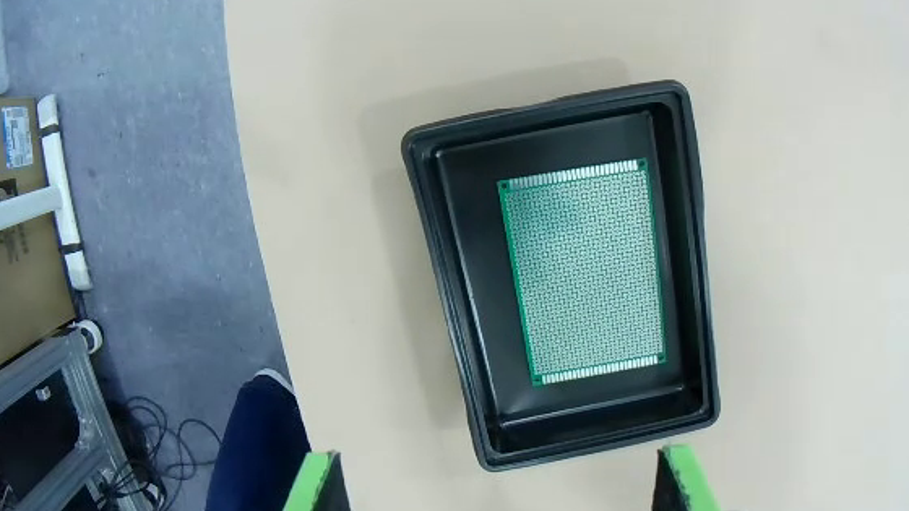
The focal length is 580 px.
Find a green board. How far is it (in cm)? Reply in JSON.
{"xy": [577, 224], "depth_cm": 30.4}
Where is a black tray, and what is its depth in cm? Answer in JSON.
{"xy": [523, 424], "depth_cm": 33.5}
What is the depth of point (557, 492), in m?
0.36
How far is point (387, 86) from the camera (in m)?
0.28
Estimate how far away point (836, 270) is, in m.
0.32
